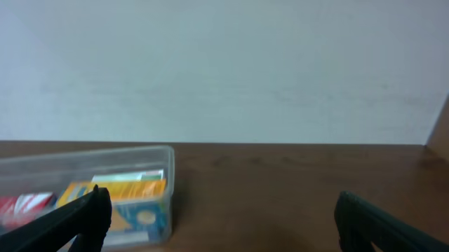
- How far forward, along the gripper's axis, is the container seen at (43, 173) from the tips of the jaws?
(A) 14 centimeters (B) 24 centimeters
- B
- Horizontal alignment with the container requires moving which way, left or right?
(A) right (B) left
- B
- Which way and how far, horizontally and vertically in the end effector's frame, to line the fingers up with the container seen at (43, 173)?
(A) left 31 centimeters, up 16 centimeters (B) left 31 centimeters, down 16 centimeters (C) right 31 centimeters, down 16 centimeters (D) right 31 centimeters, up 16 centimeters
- B
